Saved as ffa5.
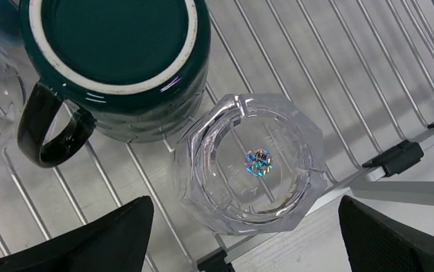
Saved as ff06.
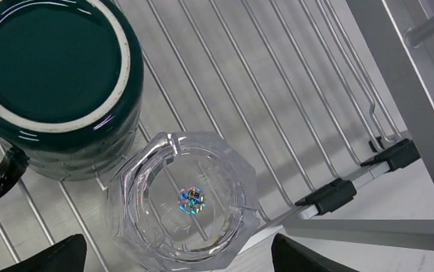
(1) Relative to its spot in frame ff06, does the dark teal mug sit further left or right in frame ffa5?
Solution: right
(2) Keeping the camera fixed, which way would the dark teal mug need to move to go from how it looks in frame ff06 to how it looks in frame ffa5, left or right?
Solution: right
